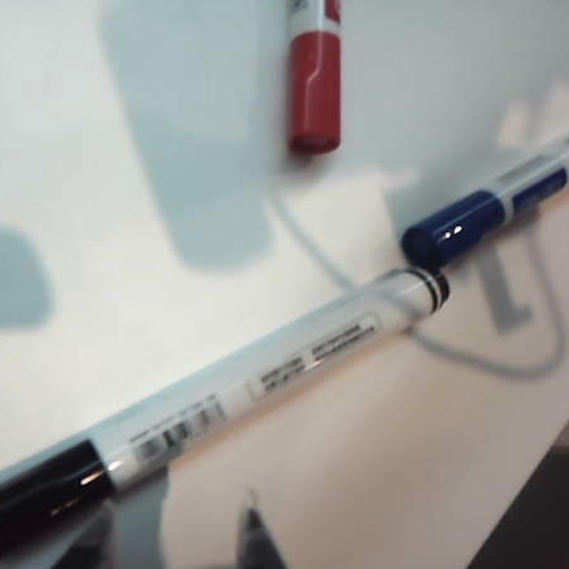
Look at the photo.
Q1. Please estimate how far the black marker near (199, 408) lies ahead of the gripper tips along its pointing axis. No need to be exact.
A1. 2 inches

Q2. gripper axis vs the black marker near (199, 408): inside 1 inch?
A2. yes

